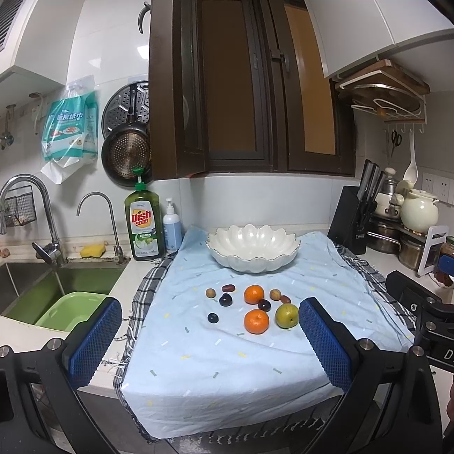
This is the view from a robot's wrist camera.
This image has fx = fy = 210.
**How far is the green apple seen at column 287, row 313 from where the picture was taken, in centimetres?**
35.6 cm or so.

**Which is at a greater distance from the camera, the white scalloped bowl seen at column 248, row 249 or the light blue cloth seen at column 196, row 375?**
The white scalloped bowl sits farther back.

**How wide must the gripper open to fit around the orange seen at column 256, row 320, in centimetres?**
My estimate is 4.6 cm.

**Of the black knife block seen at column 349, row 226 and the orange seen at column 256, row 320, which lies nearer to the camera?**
That would be the orange.

